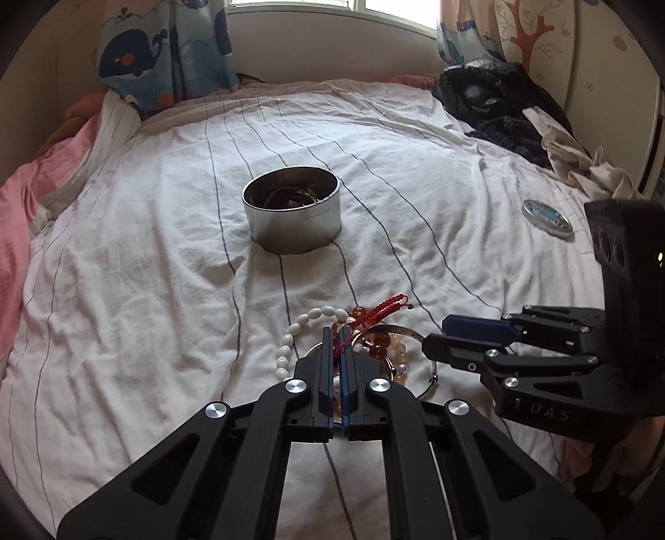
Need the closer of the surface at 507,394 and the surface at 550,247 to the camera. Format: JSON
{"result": "surface at 507,394"}
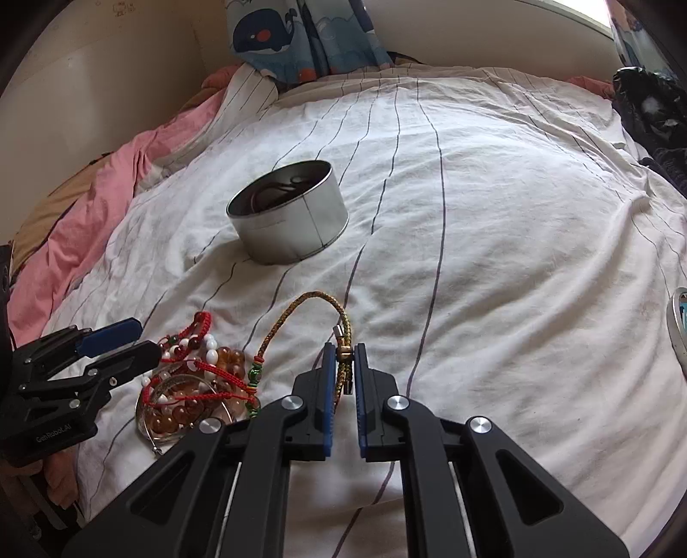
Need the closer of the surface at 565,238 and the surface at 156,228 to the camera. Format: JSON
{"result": "surface at 565,238"}
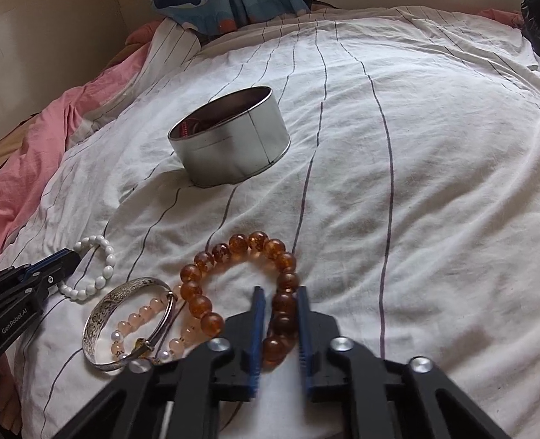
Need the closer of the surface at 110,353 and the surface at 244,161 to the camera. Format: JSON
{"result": "surface at 110,353"}
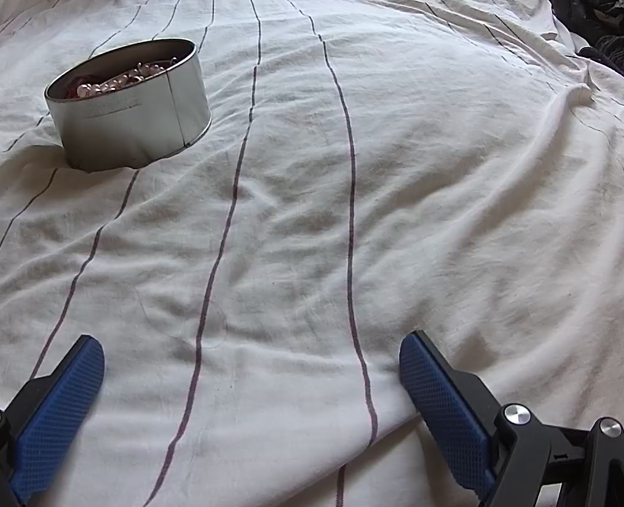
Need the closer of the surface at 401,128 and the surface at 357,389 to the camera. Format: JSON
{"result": "surface at 357,389"}
